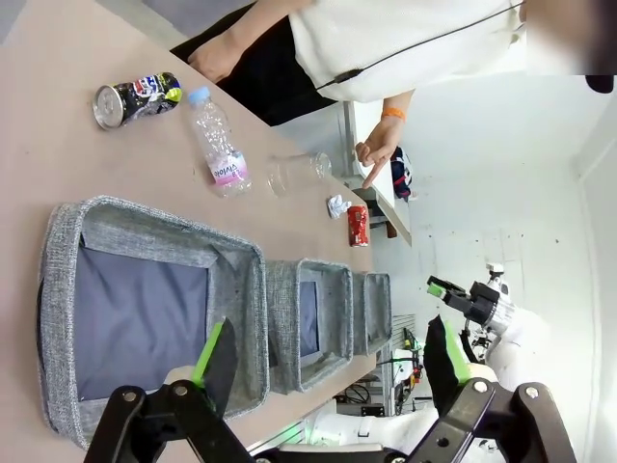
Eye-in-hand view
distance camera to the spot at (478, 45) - 59.0 cm
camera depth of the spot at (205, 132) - 46.5 cm
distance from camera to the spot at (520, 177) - 320.7 cm
